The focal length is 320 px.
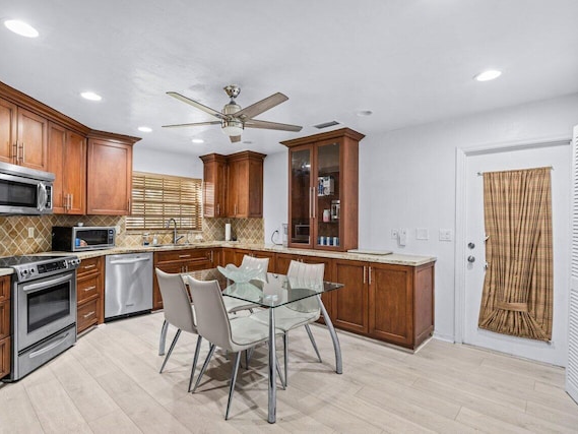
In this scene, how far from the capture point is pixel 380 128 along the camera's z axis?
3931 millimetres

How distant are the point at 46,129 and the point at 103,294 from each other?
76.0 inches

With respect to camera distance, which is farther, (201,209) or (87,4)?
(201,209)

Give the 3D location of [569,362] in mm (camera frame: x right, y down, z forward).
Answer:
(2142, 1113, 2554)

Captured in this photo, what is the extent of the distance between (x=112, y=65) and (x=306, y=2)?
151 cm

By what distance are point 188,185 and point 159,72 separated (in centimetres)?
312

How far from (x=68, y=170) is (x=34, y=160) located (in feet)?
1.63

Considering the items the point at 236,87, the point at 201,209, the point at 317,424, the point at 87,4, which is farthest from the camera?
the point at 201,209

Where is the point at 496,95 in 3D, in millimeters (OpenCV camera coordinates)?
(1837, -1083, 2935)

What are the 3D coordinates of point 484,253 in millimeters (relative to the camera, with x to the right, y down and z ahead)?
(2022, 381, 3428)

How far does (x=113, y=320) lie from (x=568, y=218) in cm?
497

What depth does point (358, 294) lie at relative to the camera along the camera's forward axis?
362 cm

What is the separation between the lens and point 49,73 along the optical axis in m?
2.39

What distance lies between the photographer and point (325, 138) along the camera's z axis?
4.14 m

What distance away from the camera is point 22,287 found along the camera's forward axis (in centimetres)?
254

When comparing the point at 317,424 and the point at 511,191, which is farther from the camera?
the point at 511,191

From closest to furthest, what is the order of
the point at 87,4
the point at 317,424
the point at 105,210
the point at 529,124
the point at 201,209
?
the point at 87,4, the point at 317,424, the point at 529,124, the point at 105,210, the point at 201,209

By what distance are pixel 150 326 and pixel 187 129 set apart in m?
2.42

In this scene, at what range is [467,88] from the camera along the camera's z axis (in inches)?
110

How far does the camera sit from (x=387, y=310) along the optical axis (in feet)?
11.2

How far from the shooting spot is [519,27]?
1.95 meters

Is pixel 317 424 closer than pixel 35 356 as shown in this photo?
Yes

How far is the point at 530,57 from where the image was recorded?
229 cm
